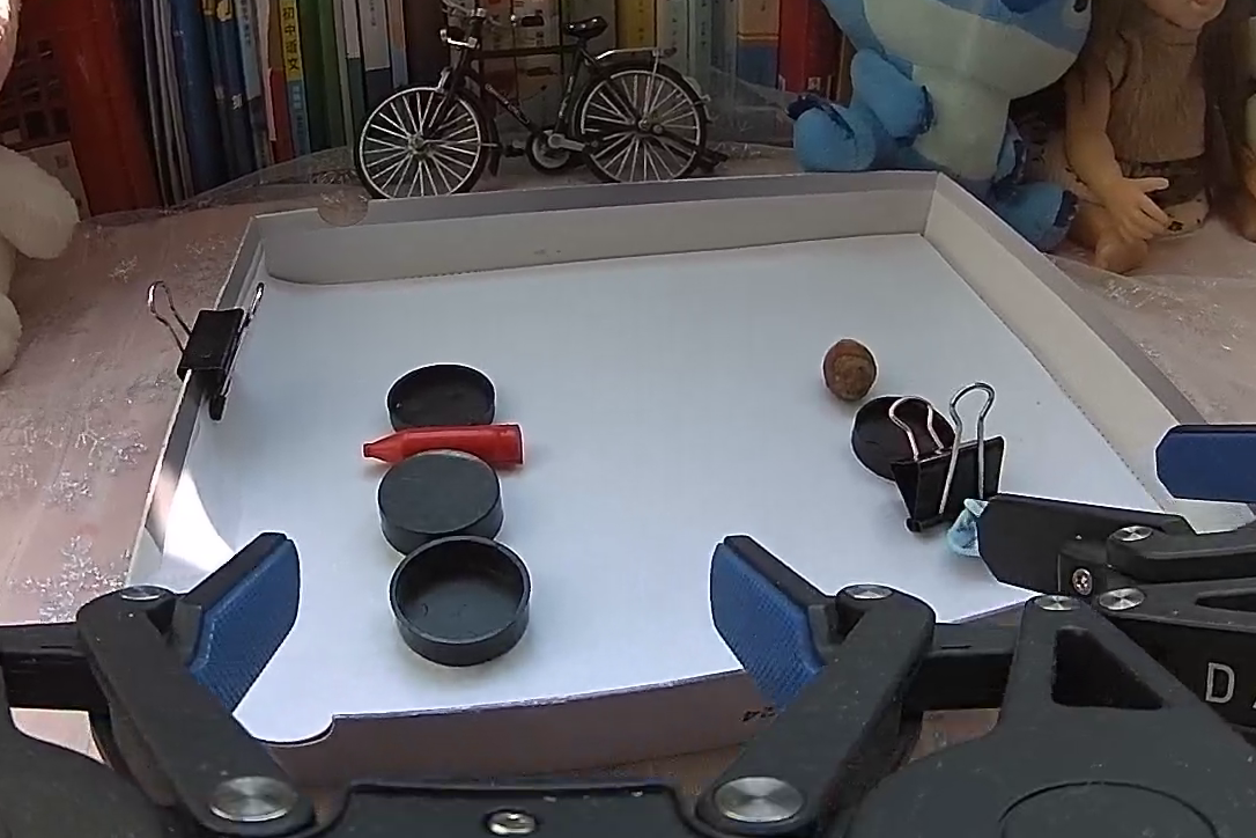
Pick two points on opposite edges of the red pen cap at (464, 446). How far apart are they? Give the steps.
Real span: about 4.7 cm
Edges: (362, 446), (524, 446)
Span in the image = 524 - 362 = 162 px
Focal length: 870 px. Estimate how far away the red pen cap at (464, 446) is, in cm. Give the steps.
Distance from the camera = focal length * real span / span in the image = 870 * 4.7 / 162 = 25.2 cm
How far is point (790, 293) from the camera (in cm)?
32.7
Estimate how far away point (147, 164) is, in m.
0.411
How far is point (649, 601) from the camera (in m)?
0.211
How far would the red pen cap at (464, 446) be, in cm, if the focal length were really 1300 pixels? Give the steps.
Distance from the camera = focal length * real span / span in the image = 1300 * 4.7 / 162 = 37.7 cm
